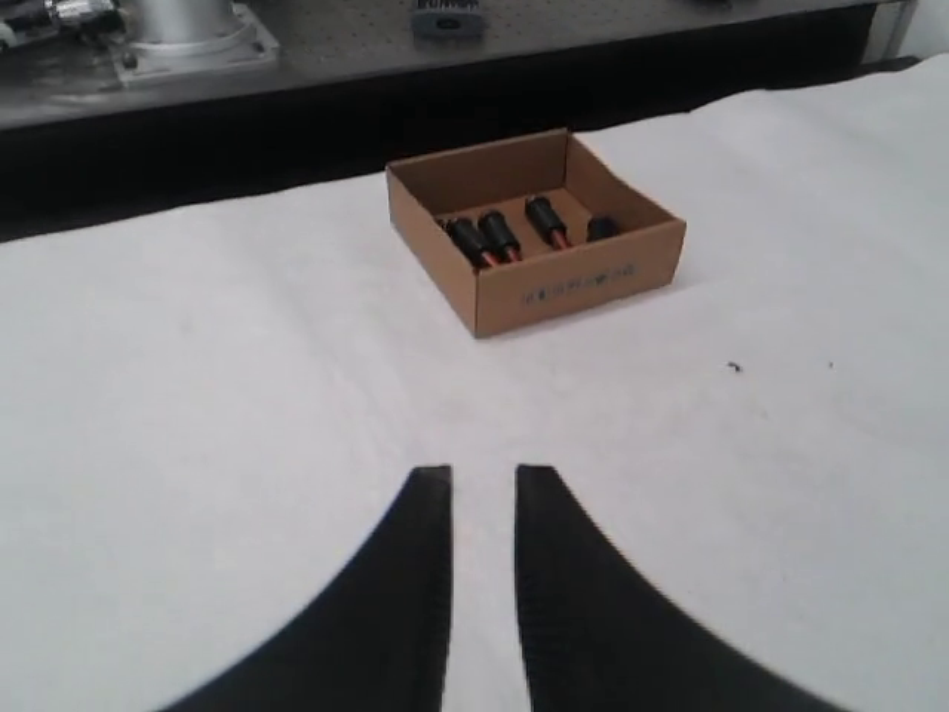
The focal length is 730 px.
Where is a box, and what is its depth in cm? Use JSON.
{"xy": [571, 287], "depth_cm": 44.8}
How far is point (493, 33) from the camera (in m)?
0.69
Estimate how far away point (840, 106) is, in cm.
72.0
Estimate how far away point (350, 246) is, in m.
0.52
